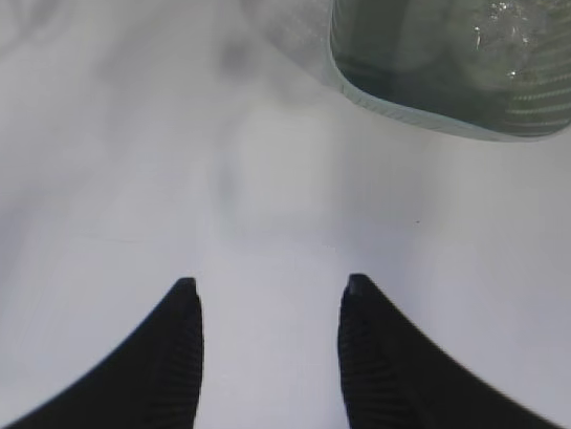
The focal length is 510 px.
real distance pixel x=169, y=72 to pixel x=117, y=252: 137 mm
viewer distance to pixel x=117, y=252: 376 mm
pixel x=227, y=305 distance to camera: 375 mm
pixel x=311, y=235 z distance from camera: 373 mm
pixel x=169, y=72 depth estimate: 371 mm
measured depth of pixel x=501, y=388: 373 mm
